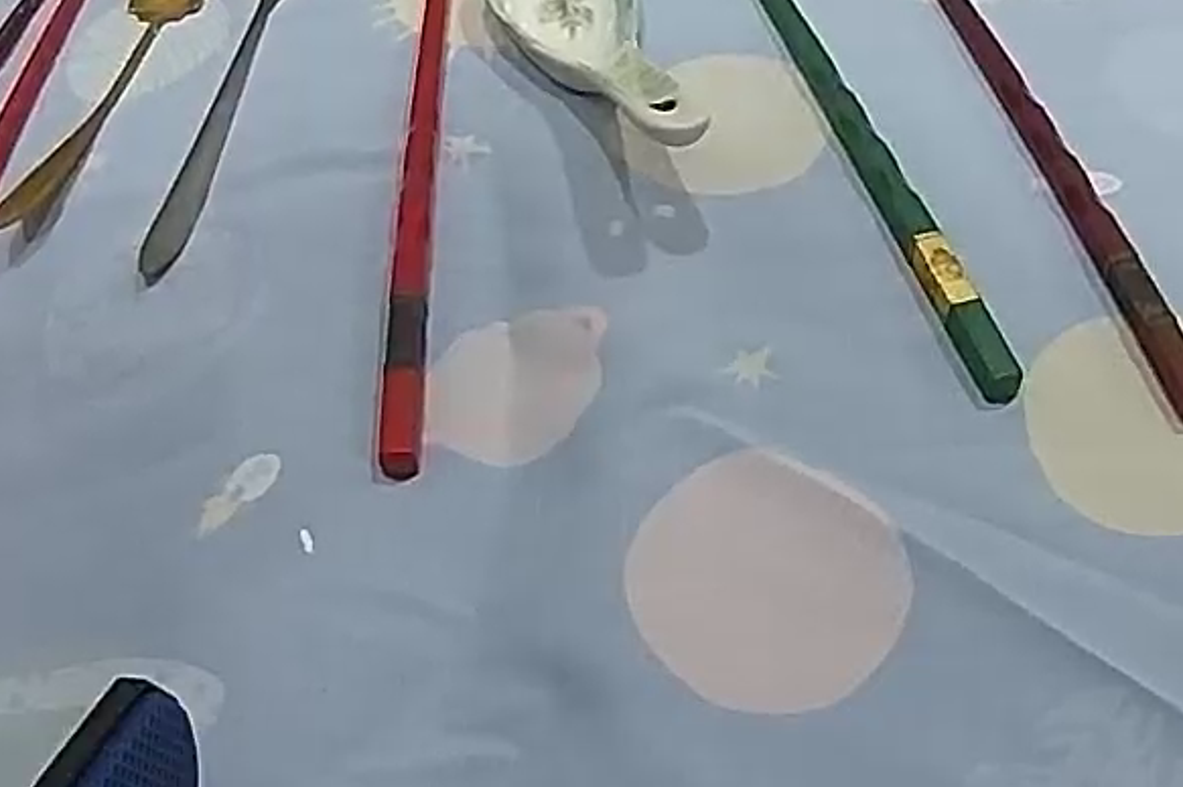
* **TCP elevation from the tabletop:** 6.3 centimetres
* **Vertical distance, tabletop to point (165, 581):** 0.0 centimetres
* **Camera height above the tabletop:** 18.5 centimetres
